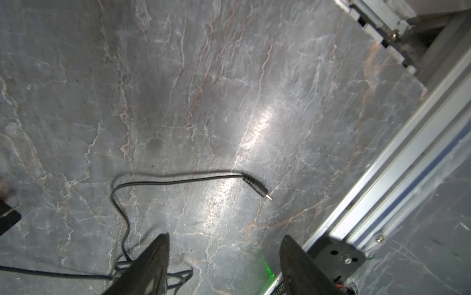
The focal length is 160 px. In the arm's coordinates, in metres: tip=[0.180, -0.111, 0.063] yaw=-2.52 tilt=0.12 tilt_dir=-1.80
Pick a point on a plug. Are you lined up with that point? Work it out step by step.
Plug: at (257, 187)
Where the gripper would land: (218, 182)
Gap right in the picture: about 0.036 m
Gap up in the picture: about -0.008 m
Picture right, in the arm's axes = (cos(yaw), sin(yaw)) = (cos(-2.52), sin(-2.52)) = (-0.813, -0.582)
Picture up, in the arm's axes = (-sin(yaw), cos(yaw)) = (0.582, -0.813)
Move = gap right * picture right + gap up * picture up = 0.036 * (-0.813, -0.582) + (-0.008) * (0.582, -0.813) = (-0.034, -0.014) m
Target = tip + move = (0.180, -0.111) + (-0.034, -0.014) = (0.146, -0.125) m
Distance to move = sqrt((-0.034)^2 + (-0.014)^2) = 0.037 m
Lined up (within 0.02 m)? 0.037 >= 0.02, so no
